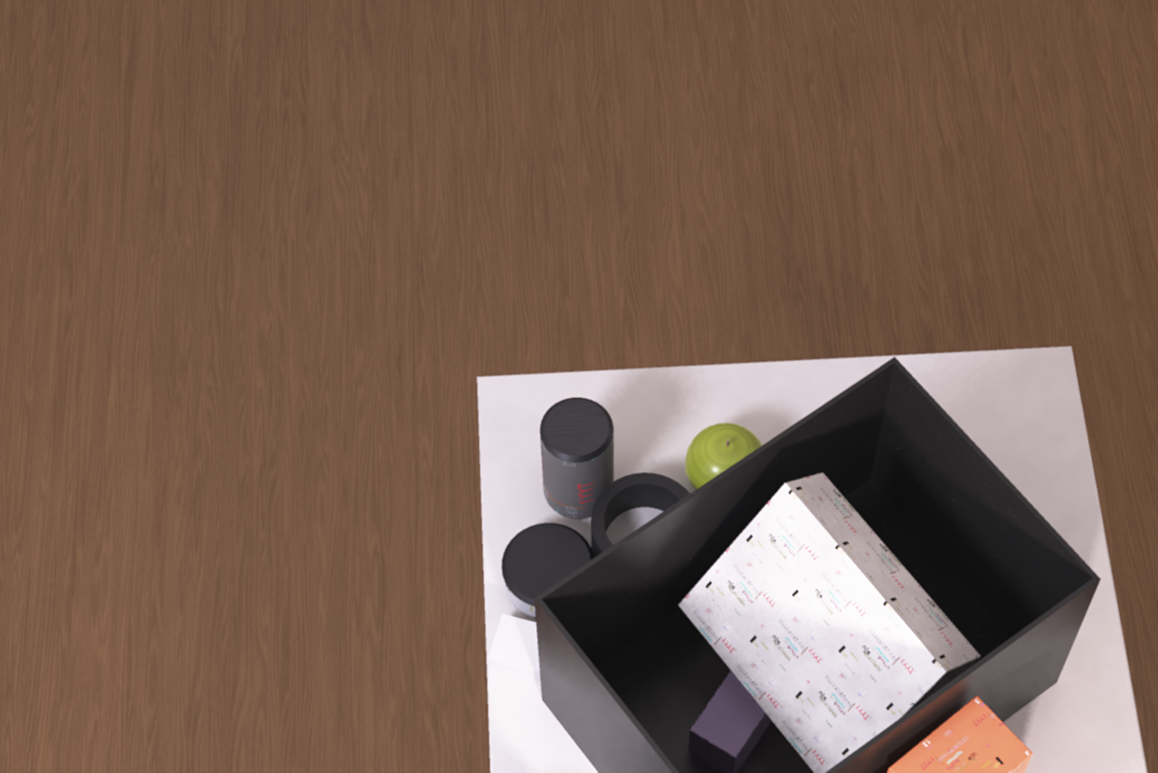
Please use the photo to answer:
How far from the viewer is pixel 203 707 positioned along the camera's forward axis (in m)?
2.86

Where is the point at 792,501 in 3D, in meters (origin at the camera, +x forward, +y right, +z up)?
(1.964, 0.178, -0.096)

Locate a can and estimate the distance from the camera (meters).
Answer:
[576,455], 2.082 meters

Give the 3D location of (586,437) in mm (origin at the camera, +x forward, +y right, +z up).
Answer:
(2091, 7, -45)

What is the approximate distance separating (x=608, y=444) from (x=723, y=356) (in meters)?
1.02

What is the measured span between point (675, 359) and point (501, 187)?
0.36m

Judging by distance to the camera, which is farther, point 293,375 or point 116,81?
point 116,81

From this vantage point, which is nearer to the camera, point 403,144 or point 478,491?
point 478,491

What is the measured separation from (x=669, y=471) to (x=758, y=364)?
0.14 meters

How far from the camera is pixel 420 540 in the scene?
2969 millimetres

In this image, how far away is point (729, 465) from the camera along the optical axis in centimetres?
213.8

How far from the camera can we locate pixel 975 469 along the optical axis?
1.99m

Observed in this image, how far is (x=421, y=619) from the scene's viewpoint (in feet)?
9.56

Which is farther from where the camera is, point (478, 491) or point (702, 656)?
point (478, 491)

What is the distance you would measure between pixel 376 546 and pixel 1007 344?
0.87m

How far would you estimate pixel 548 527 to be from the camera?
2145mm

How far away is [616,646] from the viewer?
2105mm

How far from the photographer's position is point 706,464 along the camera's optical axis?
214.4cm
